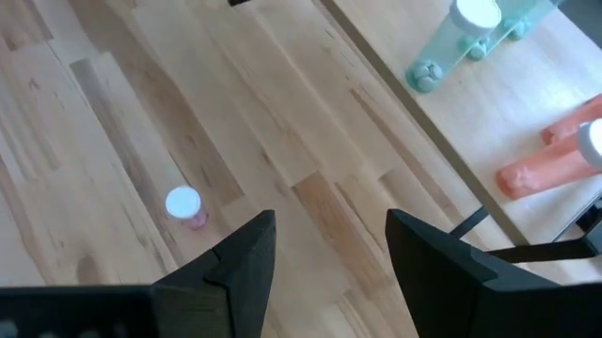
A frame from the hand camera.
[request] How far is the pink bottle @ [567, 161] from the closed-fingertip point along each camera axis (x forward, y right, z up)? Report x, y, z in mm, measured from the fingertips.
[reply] (47, 124, 23)
